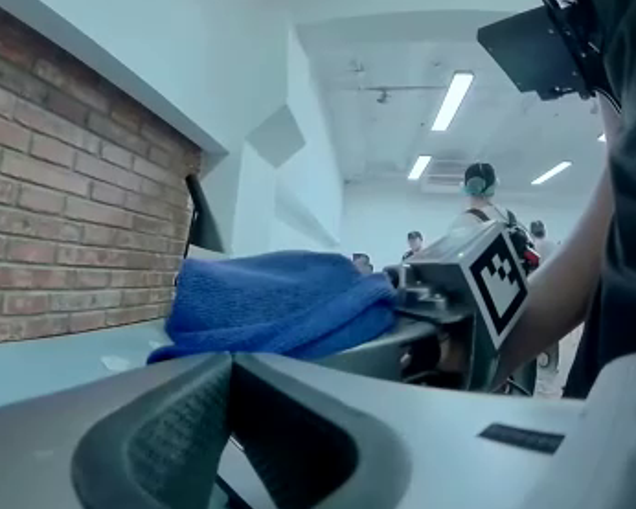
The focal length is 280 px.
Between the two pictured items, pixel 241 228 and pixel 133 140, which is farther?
pixel 241 228

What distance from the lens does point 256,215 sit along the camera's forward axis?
1178 mm

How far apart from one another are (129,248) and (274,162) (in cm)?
84.6

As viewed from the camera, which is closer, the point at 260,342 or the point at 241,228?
the point at 260,342

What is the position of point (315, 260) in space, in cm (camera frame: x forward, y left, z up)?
(17.6, 0.2, -0.3)

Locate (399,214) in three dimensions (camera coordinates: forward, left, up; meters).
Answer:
(5.525, -1.602, 0.755)

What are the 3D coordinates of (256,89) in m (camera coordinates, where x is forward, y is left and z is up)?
(1.013, 0.226, 0.690)

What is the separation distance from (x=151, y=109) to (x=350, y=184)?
5.167 metres

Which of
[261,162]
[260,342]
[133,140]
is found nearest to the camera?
[260,342]

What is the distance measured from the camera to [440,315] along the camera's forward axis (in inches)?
7.22

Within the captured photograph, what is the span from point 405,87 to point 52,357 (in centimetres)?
397.3

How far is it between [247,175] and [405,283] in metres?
0.964

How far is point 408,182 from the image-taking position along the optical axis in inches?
219.00

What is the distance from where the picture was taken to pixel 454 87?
9.342 feet

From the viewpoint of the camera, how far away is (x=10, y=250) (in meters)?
0.338

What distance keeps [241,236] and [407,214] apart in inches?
194.95

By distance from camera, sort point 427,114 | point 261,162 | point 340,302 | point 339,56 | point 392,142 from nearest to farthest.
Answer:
1. point 340,302
2. point 261,162
3. point 339,56
4. point 427,114
5. point 392,142

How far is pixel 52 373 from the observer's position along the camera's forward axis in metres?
0.336

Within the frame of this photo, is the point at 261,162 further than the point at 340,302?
Yes

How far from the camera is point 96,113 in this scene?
0.492 metres

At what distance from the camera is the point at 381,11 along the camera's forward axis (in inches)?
42.10

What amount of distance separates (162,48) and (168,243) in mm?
636

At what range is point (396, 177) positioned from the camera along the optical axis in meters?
5.565
